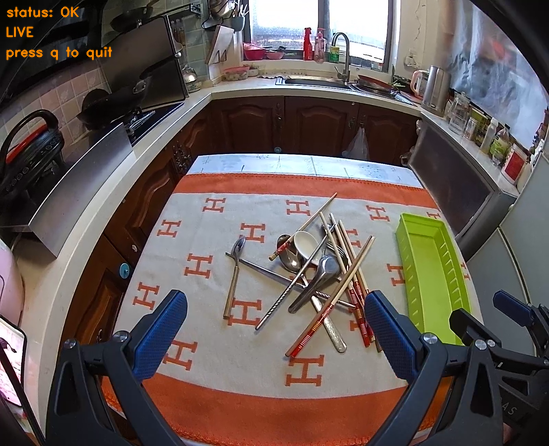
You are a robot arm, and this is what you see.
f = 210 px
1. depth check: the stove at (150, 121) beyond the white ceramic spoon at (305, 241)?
yes
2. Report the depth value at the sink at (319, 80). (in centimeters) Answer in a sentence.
The distance from the camera to the sink at (319, 80) comes out to 103.6 cm.
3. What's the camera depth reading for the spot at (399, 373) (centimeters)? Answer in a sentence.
The camera sees the spot at (399, 373) at a depth of 6.2 cm.
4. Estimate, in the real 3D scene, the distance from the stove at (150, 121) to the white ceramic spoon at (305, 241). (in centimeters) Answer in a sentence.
Measured in 3D, the distance from the stove at (150, 121) to the white ceramic spoon at (305, 241) is 69.8 cm.
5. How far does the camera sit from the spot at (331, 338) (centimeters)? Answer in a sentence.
The estimated depth of the spot at (331, 338) from the camera is 26.2 cm.
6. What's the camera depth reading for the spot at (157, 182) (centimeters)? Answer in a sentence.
The spot at (157, 182) appears at a camera distance of 54.0 cm.
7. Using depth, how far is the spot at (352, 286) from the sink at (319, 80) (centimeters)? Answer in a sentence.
The spot at (352, 286) and the sink at (319, 80) are 126.9 cm apart.
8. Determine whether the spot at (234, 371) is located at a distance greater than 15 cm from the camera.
yes
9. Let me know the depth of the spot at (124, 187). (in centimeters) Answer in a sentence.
The distance from the camera to the spot at (124, 187) is 37.4 cm.
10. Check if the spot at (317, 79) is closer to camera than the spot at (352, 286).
no
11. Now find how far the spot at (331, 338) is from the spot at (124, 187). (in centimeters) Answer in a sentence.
The vector from the spot at (124, 187) to the spot at (331, 338) has a length of 49.3 cm.
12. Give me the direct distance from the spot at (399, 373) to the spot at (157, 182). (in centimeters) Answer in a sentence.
The segment joining the spot at (399, 373) and the spot at (157, 182) has a length of 65.4 cm.
